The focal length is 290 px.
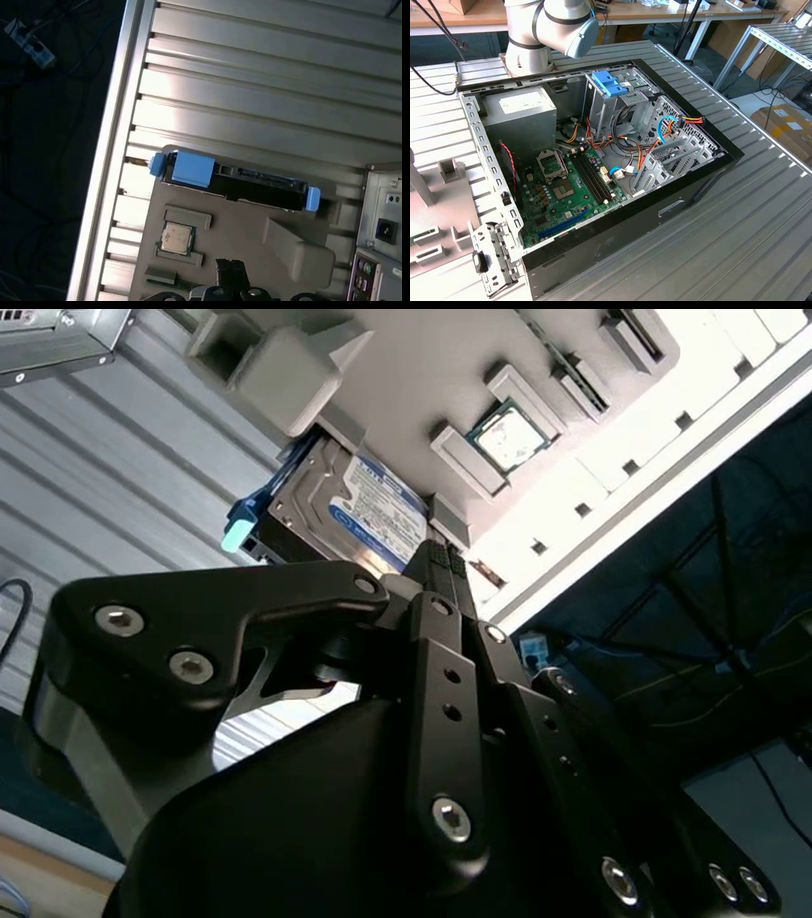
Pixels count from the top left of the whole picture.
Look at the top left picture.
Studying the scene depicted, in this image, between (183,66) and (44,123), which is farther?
(44,123)

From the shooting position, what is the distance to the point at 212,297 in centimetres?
10.3

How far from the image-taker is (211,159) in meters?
0.20

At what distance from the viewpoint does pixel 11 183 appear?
116.9cm

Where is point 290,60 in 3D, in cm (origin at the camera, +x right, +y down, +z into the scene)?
(11.4, -11.3, 36.9)

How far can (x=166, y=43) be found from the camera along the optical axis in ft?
1.22

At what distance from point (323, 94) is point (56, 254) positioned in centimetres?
118.4

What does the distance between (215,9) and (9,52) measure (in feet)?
3.84

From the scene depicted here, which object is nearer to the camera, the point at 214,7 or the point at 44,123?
the point at 214,7

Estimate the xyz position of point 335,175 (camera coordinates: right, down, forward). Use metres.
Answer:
(0.169, 0.032, 0.358)

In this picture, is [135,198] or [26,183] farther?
[26,183]

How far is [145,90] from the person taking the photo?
1.206 ft

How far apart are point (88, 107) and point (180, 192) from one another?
0.97 m

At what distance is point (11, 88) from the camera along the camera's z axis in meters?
1.20

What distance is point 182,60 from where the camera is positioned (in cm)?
37.0

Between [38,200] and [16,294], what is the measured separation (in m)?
0.39

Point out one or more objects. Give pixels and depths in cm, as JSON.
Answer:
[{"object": "disk", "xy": [258, 183], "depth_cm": 20.4}, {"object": "grey fixture plate", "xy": [233, 219], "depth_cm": 34.8}, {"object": "processor chip", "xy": [175, 238], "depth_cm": 33.8}]

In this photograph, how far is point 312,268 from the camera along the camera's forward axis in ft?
0.68
